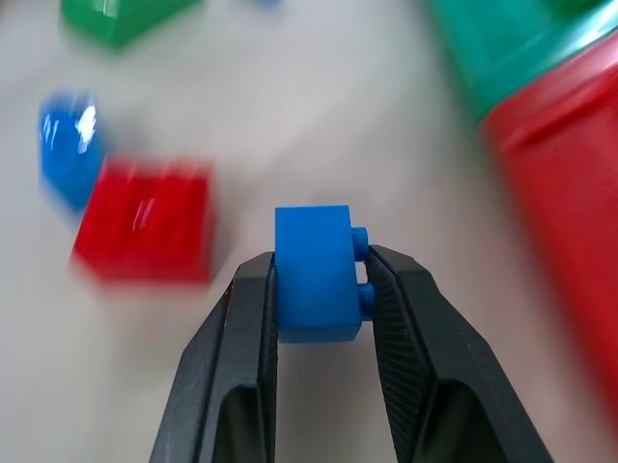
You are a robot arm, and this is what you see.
pixel (191, 19) z-depth - 19.0 cm
farther object (pixel (146, 41) | the small blue brick located at (318, 275)) - pixel (146, 41)
distance the small blue brick located at (318, 275) to pixel (292, 168) - 5.9 cm
Euclidean pixel (288, 156)–pixel (191, 19) - 10.4 cm
depth at pixel (468, 36) - 13.6 cm
pixel (324, 261) distance from pixel (322, 320) - 1.4 cm
front-most of pixel (322, 320), pixel (288, 156) - pixel (322, 320)
distant one of pixel (324, 261), pixel (292, 168) - pixel (292, 168)
